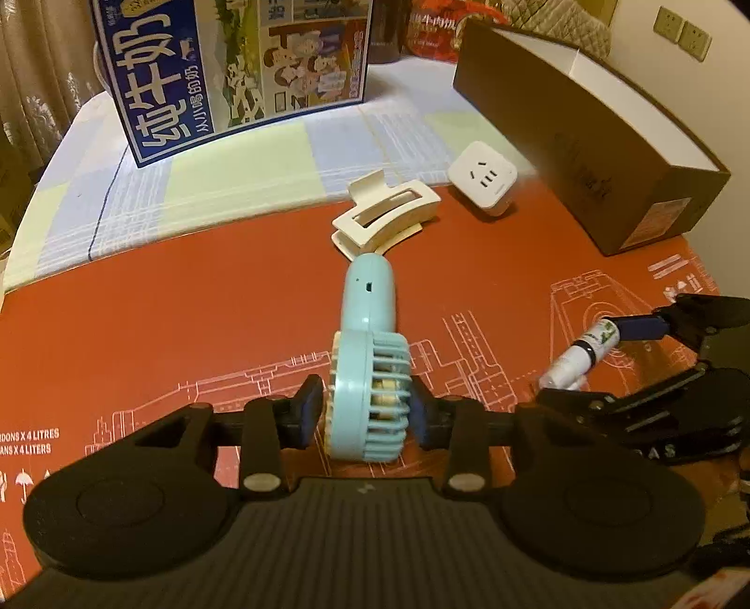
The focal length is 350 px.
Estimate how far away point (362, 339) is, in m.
0.143
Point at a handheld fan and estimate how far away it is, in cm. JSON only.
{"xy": [371, 362], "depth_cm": 13.4}
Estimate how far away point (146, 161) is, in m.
0.296
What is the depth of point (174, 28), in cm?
20.2
